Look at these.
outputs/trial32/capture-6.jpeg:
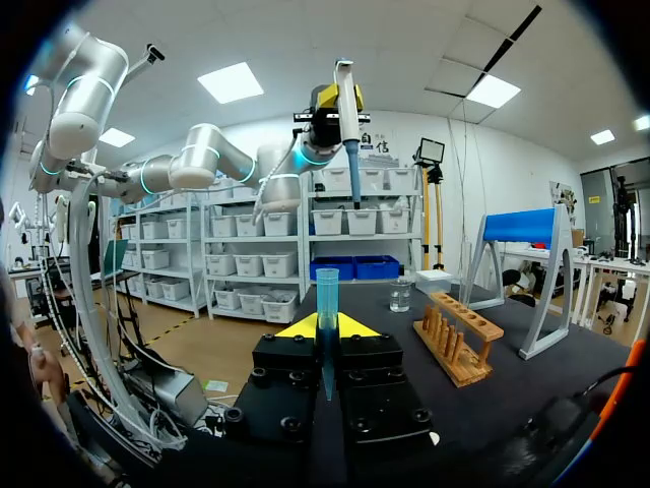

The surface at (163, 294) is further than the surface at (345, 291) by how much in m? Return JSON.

{"estimate_m": 1.50}

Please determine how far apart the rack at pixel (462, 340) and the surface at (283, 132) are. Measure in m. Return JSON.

{"estimate_m": 2.94}

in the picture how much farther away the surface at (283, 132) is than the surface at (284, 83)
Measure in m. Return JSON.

{"estimate_m": 0.69}

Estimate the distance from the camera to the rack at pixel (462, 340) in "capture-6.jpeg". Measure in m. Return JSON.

{"estimate_m": 0.25}

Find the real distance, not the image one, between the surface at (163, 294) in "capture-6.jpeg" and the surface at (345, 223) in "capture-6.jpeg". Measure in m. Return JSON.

{"estimate_m": 2.74}

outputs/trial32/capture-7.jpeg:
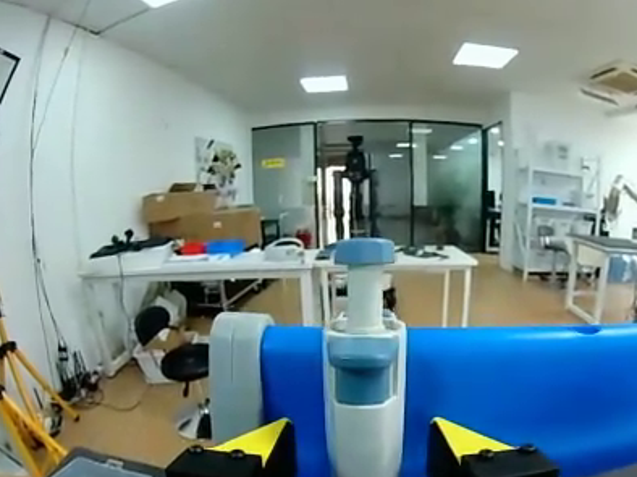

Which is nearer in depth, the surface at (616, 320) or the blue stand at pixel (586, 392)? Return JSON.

{"estimate": "blue stand at pixel (586, 392)"}

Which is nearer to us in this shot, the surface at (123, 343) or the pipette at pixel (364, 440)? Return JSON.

{"estimate": "pipette at pixel (364, 440)"}

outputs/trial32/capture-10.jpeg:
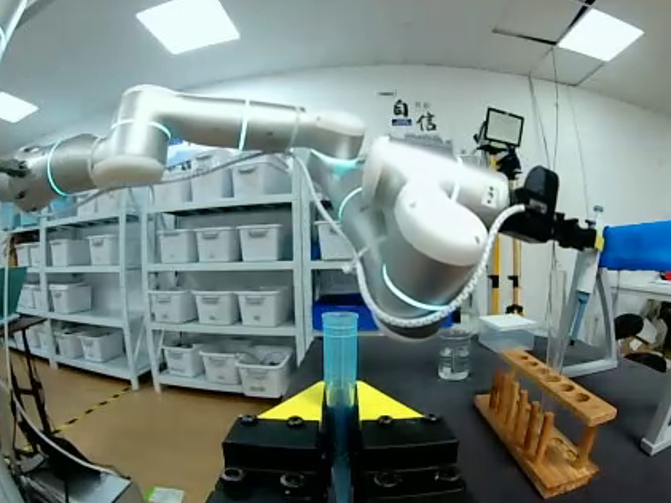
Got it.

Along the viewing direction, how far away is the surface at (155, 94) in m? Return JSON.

{"estimate_m": 0.51}

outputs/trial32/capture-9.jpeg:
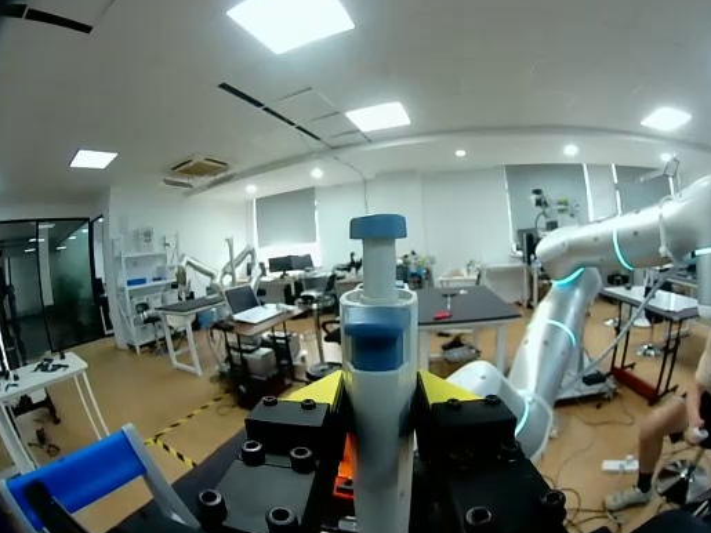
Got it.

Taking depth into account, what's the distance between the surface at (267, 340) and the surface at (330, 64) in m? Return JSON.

{"estimate_m": 2.70}

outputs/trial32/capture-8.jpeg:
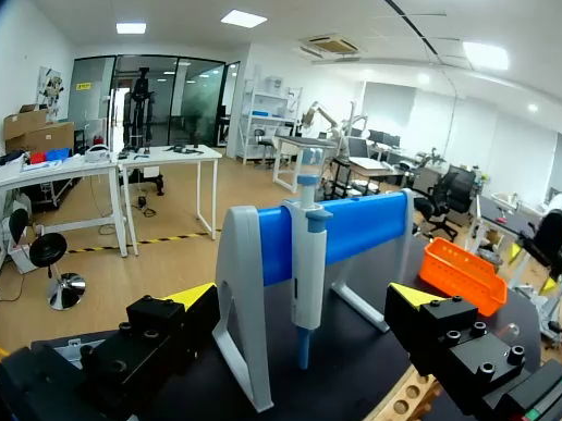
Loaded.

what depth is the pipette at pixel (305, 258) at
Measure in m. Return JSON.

{"estimate_m": 0.19}

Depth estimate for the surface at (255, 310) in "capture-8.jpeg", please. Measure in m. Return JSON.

{"estimate_m": 0.19}

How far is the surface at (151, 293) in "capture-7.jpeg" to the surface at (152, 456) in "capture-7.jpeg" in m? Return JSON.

{"estimate_m": 1.81}

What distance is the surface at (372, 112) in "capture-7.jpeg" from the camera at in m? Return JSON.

{"estimate_m": 5.48}

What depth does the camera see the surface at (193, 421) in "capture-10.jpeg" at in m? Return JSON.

{"estimate_m": 1.74}

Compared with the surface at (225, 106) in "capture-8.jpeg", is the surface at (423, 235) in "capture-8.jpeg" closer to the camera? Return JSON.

{"estimate": true}

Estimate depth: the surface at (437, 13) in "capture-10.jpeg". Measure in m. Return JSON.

{"estimate_m": 1.83}

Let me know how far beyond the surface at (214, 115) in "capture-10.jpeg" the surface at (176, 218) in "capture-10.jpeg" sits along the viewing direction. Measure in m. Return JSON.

{"estimate_m": 2.08}

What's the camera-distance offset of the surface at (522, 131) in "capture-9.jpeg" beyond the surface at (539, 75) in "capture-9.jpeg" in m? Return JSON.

{"estimate_m": 1.20}

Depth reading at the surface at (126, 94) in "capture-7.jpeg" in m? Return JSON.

{"estimate_m": 2.59}

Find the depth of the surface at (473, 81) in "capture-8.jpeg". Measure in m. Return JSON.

{"estimate_m": 2.38}

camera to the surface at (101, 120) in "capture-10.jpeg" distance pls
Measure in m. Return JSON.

{"estimate_m": 2.83}

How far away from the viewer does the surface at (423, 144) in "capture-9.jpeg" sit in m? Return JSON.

{"estimate_m": 3.54}

